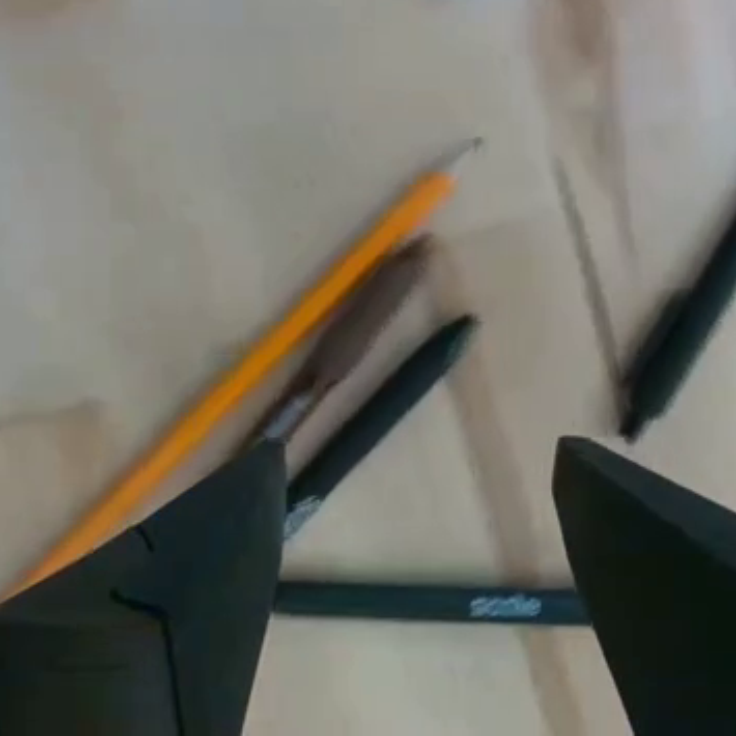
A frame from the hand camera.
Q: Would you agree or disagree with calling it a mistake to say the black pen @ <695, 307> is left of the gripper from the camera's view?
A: Agree
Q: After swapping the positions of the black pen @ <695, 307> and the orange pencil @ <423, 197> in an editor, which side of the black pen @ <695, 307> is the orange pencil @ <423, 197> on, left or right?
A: Right
